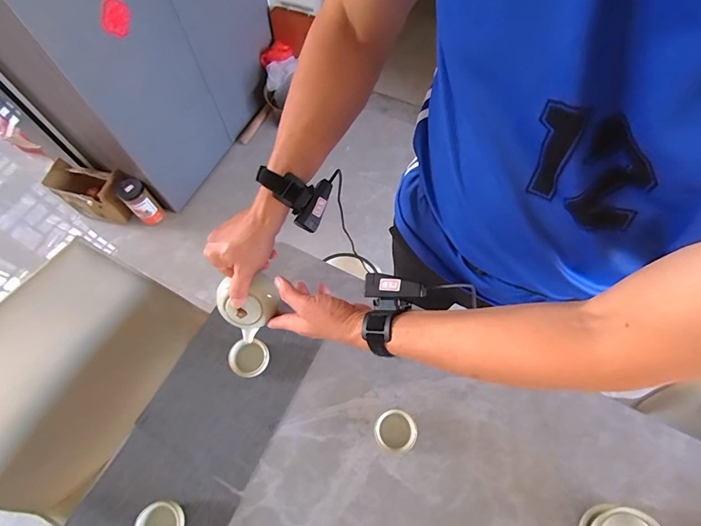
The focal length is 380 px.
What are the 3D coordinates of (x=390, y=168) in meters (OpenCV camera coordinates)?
(0.184, -0.440, 1.740)

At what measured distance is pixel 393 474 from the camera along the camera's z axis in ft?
1.779

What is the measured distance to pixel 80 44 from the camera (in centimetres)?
117.0

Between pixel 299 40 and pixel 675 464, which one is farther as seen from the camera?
pixel 299 40

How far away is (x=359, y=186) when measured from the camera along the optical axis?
5.326ft

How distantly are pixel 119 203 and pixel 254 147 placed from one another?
1.996ft

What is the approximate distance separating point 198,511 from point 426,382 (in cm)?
37.3

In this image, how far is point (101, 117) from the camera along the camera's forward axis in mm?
1415

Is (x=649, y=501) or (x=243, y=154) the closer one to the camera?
(x=649, y=501)

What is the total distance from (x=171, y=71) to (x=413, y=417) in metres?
1.627

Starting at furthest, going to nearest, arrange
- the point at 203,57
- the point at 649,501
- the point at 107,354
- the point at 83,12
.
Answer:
1. the point at 203,57
2. the point at 83,12
3. the point at 107,354
4. the point at 649,501

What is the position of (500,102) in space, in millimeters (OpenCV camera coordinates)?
(107, -115, 268)

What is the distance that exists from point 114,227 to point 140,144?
15.54 inches

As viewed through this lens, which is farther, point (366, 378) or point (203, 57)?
point (203, 57)

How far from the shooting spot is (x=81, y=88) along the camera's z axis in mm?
1281

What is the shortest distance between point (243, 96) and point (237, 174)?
1.690 feet

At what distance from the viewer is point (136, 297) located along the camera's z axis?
706 millimetres

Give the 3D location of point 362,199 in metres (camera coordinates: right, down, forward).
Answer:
(0.050, -0.270, 1.586)

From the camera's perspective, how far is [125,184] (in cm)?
140.0

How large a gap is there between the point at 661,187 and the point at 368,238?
127.8 cm

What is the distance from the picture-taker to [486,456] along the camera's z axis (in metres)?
0.550

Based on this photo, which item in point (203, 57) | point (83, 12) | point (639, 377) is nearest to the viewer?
point (639, 377)

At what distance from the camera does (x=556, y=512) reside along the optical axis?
1.697 ft
